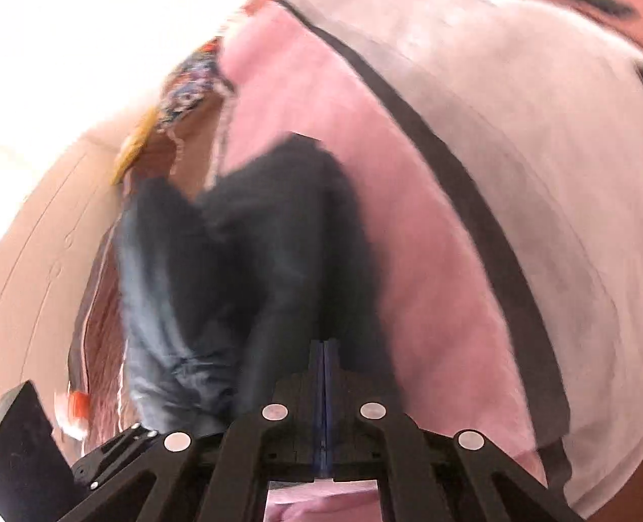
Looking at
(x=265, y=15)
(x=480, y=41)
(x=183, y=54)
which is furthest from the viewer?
(x=183, y=54)

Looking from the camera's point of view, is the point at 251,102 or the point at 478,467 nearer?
the point at 478,467

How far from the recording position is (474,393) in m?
0.194

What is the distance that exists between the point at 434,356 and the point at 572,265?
129mm

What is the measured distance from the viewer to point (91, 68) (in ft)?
3.837

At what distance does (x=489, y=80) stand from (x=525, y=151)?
0.414ft

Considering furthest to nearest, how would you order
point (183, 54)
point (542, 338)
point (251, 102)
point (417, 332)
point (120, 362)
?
point (183, 54), point (251, 102), point (120, 362), point (417, 332), point (542, 338)

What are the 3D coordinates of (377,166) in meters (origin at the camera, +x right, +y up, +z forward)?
(0.063, 0.107, 0.342)

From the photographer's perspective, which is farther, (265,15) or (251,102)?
(265,15)

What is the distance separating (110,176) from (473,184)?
1838mm

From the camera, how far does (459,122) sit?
29.6 centimetres

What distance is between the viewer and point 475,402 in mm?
191

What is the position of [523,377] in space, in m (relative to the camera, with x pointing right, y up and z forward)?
(0.144, -0.081, 0.178)

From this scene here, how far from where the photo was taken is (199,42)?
1.265 m

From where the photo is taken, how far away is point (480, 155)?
26.5cm

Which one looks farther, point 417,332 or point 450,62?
point 450,62

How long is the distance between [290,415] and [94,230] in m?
1.582

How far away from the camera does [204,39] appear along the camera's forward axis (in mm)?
1258

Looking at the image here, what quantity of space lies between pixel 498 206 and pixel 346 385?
0.724ft

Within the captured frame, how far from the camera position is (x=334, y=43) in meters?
0.635

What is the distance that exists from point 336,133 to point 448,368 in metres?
0.350

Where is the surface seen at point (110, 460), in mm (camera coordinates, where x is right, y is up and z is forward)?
(-127, -118, 127)

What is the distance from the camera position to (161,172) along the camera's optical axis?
116.5 cm
